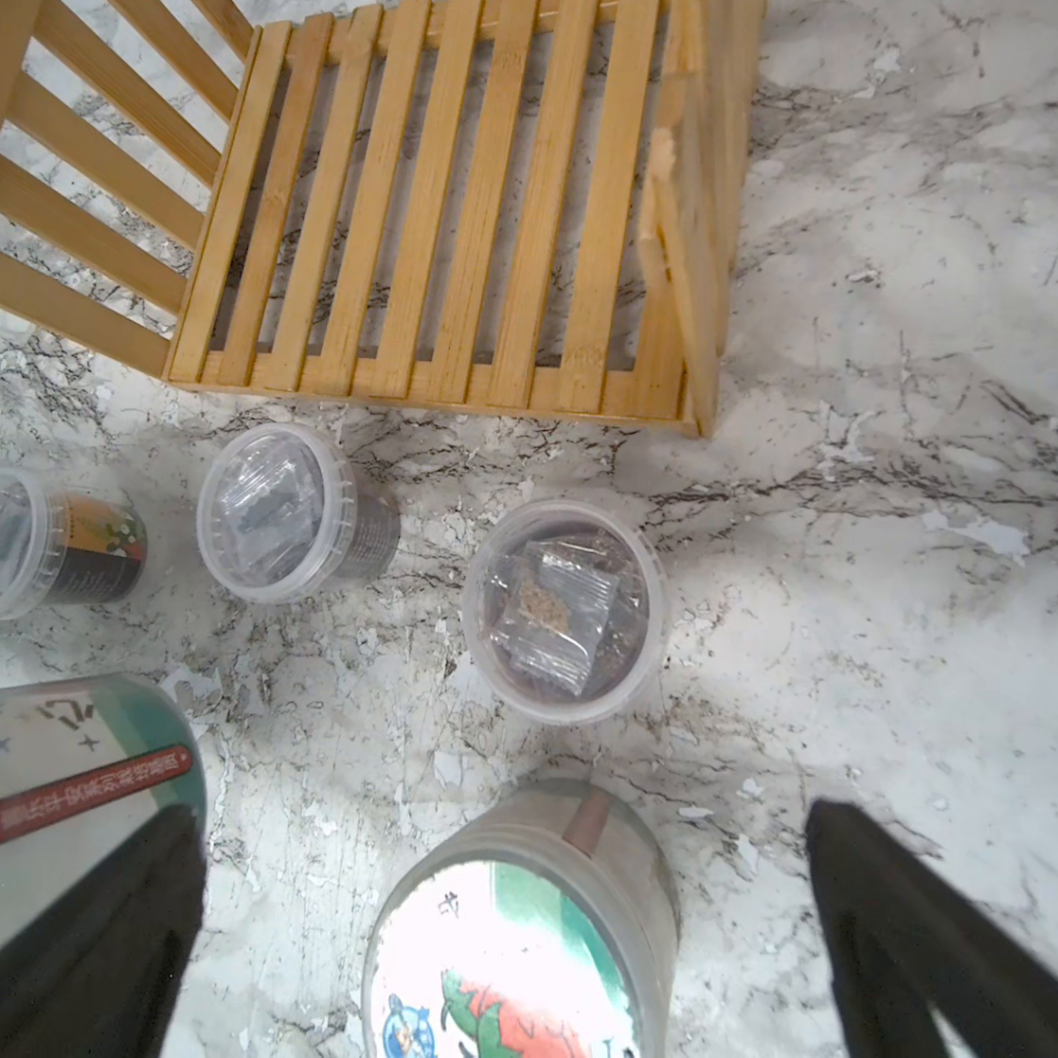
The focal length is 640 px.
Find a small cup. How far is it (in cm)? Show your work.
Position in the image: (298, 523)
Edges: (268, 425), (316, 590)
Span in the image = sqrt((316 - 268)^2 + (590 - 425)^2) = 172 px
Physical span: about 6.8 cm
Distance = focal length * physical span / span in the image = 640 * 6.8 / 172 = 25.3 cm
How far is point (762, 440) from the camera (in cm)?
25.8
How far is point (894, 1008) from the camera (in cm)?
8.0
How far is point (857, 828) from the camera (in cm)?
8.9
